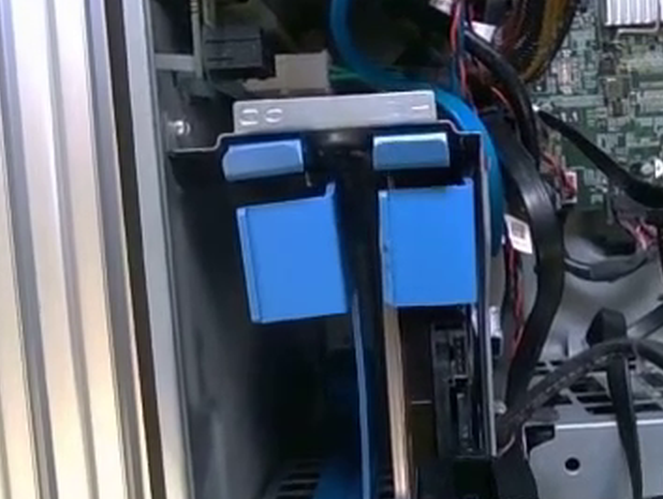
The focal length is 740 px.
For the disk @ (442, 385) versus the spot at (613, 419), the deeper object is the spot at (613, 419).
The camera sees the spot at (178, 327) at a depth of 162 millimeters.
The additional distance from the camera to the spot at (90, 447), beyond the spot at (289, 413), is 66 millimeters.
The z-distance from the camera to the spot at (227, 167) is 160 millimeters.
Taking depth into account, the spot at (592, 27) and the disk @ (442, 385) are 180 millimeters apart.
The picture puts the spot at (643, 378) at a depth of 245 millimeters.
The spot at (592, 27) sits 281 millimeters from the camera.
